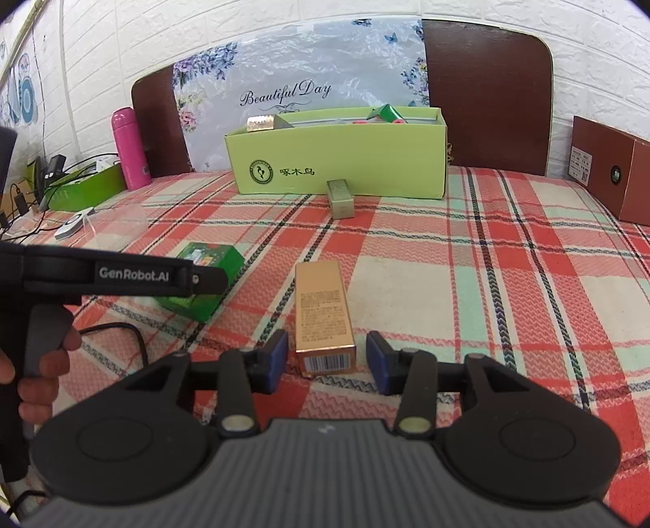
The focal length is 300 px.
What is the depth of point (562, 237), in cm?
24.3
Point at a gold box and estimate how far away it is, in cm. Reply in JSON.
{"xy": [326, 349], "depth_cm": 12.8}
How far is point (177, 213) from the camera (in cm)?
38.5
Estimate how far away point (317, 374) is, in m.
0.154
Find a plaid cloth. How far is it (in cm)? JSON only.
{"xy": [515, 268], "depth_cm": 21.6}
